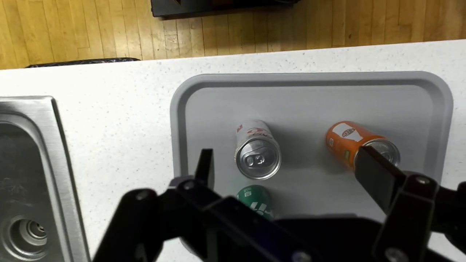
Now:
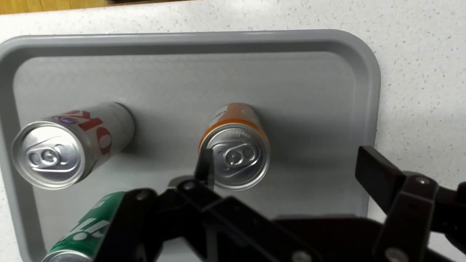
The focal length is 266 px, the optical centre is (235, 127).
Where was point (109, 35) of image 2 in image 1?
[264, 74]
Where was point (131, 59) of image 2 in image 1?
[272, 89]
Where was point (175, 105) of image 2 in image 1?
[300, 122]
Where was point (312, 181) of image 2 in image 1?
hidden
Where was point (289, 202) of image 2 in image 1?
hidden
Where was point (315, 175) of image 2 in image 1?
hidden
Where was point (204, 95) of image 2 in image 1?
[322, 115]
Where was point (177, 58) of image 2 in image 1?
[305, 89]
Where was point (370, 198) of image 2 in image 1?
hidden
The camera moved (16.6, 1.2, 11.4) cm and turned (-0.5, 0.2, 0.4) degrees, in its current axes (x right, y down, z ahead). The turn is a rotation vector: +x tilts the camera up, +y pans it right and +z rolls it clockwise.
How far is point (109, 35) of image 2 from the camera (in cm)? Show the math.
Match in image 1: (264, 74)
Lens distortion: small
Without the rotation = (264, 74) rotated by (0.5, -0.2, -0.4) degrees = (263, 71)
Disparity in x = 263 - 109 = 154 px
Pixels from centre = 263 - 235 = 28 px
Depth = (focal length * move right - pixels from centre * move ahead) / disparity = (266 * 16.6 - 28 * 11.4) / 154 = (4415.6 - 319.2) / 154 = 4096.4 / 154 = 26.6 cm
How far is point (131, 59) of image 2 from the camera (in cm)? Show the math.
Match in image 1: (272, 89)
Lens distortion: small
Without the rotation = (272, 89) rotated by (0.5, -0.2, -0.4) degrees = (271, 86)
Disparity in x = 271 - 131 = 140 px
Pixels from centre = 271 - 235 = 36 px
Depth = (focal length * move right - pixels from centre * move ahead) / disparity = (266 * 16.6 - 36 * 11.4) / 140 = (4415.6 - 410.4) / 140 = 4005.2 / 140 = 28.6 cm
